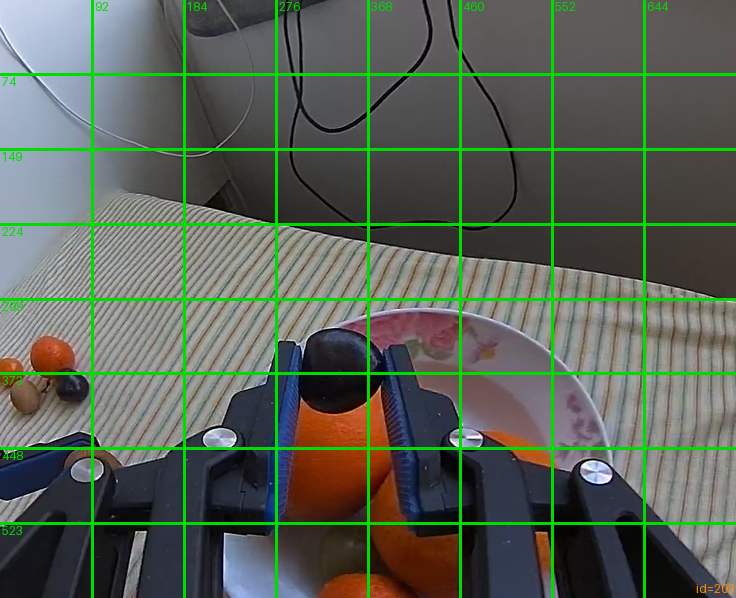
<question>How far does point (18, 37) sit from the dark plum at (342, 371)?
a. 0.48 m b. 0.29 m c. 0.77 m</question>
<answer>a</answer>
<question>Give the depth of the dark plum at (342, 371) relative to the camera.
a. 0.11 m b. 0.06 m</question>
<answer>a</answer>
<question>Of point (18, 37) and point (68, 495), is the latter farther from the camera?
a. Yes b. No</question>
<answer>b</answer>
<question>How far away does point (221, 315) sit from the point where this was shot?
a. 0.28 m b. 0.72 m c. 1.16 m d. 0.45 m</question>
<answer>a</answer>
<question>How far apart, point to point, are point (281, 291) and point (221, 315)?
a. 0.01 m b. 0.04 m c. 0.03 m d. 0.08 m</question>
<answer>b</answer>
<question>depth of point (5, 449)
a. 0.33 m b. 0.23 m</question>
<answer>b</answer>
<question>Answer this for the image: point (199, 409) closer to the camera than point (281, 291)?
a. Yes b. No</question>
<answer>a</answer>
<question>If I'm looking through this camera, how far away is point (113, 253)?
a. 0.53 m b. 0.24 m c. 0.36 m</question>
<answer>c</answer>
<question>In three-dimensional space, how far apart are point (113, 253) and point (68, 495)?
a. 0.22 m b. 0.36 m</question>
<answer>b</answer>
